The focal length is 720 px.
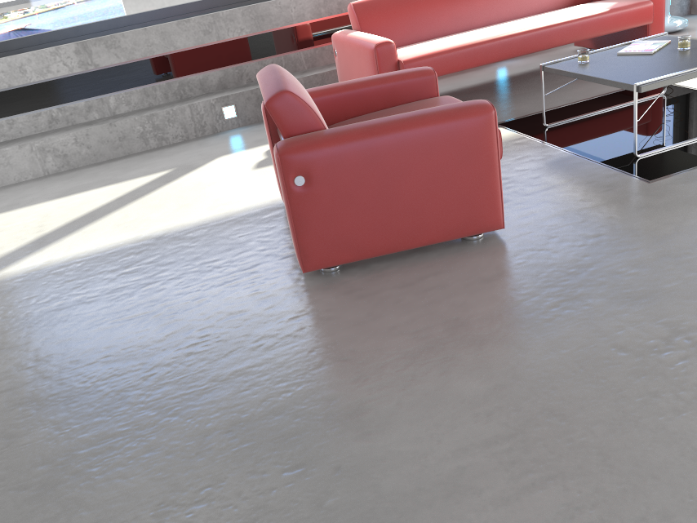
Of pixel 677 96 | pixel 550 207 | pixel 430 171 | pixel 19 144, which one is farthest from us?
pixel 19 144

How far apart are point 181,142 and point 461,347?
4.29m

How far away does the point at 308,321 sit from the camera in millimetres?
3134

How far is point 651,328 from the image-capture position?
8.80 feet

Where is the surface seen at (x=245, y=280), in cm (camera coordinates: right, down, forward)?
(-52, 9, 361)

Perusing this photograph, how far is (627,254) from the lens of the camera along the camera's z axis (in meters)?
3.22

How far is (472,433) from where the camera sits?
2319 millimetres

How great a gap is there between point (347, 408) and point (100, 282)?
6.33 ft

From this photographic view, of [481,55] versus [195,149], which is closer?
[481,55]

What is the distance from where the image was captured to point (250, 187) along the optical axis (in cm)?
492

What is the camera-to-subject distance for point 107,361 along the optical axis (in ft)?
10.2

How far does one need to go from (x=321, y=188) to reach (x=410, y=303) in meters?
0.67

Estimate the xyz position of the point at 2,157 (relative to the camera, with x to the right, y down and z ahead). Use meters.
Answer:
(-2.87, -0.86, 5.94)

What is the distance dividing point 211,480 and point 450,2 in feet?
16.5

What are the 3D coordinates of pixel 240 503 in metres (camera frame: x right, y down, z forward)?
(-0.33, 0.74, 2.20)

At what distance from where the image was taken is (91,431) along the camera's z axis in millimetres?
2663

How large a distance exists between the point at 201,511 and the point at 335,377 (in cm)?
74

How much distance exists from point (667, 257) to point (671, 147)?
1.43 metres

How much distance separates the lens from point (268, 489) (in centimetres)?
224

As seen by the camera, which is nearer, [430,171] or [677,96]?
[430,171]

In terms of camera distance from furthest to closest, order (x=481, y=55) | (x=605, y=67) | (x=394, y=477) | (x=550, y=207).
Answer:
(x=481, y=55)
(x=605, y=67)
(x=550, y=207)
(x=394, y=477)

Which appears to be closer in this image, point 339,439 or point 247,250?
point 339,439

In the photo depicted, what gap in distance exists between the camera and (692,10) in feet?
25.2
